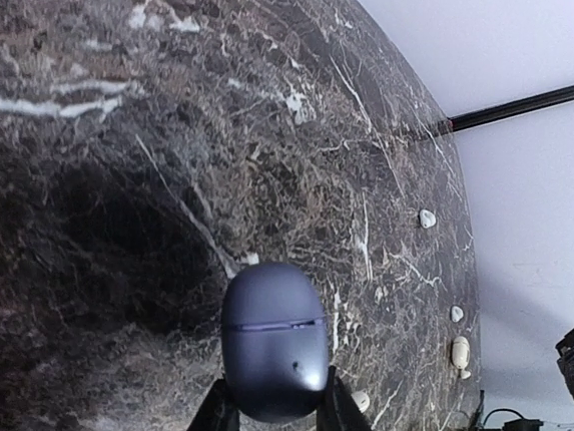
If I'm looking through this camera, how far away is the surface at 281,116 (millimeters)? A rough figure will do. 204
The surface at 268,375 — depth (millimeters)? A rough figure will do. 70
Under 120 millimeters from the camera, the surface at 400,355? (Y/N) N.
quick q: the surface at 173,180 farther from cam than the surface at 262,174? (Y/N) N.
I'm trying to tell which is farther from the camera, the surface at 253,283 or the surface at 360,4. surface at 360,4
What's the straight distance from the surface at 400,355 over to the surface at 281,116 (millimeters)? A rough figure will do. 232
